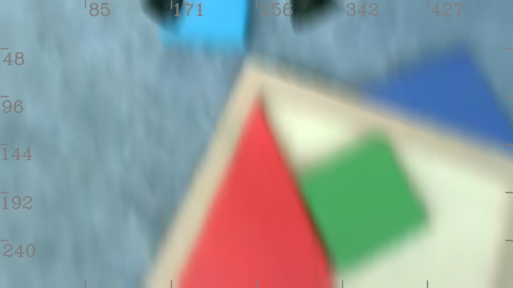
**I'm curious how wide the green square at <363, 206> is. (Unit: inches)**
1.4 inches

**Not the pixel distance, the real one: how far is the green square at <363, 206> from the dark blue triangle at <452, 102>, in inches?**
2.1 inches

